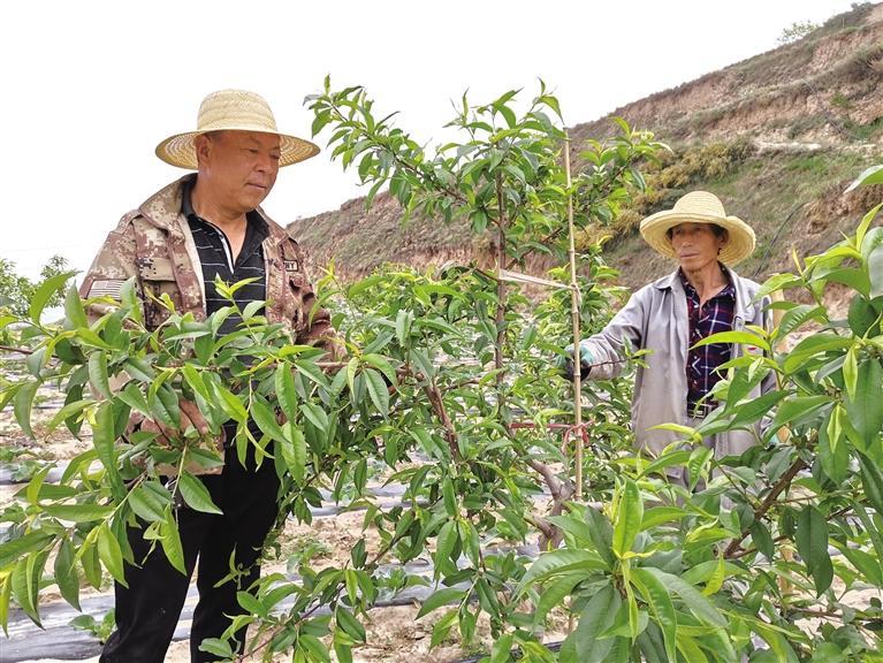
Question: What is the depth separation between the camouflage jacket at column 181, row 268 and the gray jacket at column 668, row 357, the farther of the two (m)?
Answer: Approx. 0.54 metres

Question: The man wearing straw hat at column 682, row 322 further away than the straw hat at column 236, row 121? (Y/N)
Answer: Y

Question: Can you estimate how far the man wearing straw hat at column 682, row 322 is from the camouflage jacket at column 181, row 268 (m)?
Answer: Approx. 1.51 metres

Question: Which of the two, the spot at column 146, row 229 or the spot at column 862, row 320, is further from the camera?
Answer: The spot at column 146, row 229

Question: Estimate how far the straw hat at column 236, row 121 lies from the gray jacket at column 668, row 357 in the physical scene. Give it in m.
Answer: Approx. 1.47 metres

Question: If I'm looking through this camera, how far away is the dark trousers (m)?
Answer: Approx. 2.50 metres

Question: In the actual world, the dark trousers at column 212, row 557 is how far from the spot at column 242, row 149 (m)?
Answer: Approx. 1.13 metres

